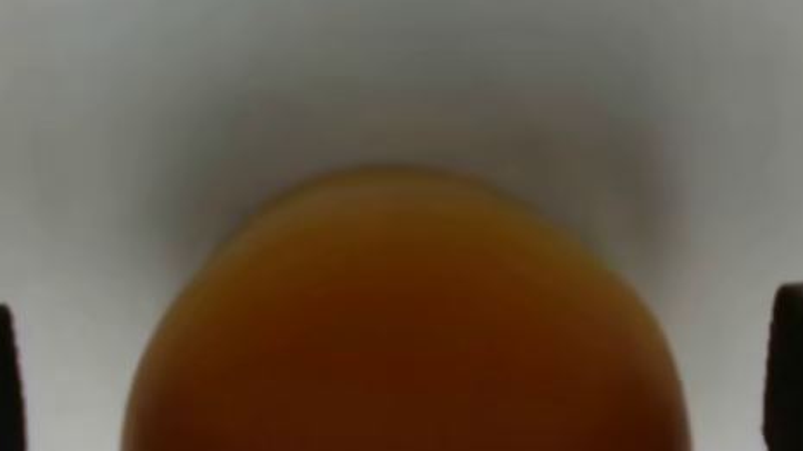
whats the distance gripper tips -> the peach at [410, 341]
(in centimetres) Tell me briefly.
Measured at the fingertips, my distance to the peach at [410, 341] is 1.3 cm.
